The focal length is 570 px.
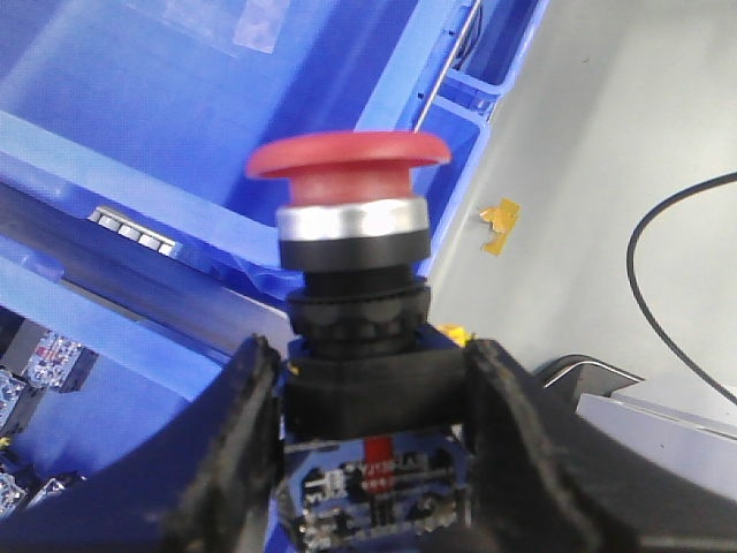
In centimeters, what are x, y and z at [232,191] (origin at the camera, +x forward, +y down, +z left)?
(38.9, -4.2, 9.4)

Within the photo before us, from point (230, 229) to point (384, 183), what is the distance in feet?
0.41

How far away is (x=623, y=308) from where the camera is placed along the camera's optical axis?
109.8 cm

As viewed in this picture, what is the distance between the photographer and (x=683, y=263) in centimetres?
112.3

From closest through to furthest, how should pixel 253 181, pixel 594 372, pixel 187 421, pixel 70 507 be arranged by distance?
pixel 70 507 < pixel 187 421 < pixel 253 181 < pixel 594 372

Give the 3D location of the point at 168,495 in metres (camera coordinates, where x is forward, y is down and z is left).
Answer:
(0.065, 0.027, 0.023)

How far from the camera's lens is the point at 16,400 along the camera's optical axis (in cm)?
32.0

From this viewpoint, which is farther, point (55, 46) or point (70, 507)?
point (55, 46)

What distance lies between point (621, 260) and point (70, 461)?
40.80 inches

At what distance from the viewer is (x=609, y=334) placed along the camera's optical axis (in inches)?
42.74

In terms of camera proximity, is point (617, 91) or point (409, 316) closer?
point (409, 316)

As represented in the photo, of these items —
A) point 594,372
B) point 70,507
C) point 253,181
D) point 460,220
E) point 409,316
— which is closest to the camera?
point 70,507

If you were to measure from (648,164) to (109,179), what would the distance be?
117.0cm

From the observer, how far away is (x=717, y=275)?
111.7cm

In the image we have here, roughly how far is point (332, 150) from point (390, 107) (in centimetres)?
15.9

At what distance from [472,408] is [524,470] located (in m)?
0.02

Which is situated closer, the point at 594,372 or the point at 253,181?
the point at 253,181

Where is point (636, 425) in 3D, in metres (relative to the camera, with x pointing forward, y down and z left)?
(0.805, 0.243, -0.375)

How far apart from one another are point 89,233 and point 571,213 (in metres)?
0.98

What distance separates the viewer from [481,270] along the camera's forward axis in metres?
1.12

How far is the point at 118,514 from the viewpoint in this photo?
0.06m

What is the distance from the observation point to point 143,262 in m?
0.36

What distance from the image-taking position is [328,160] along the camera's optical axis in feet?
0.33
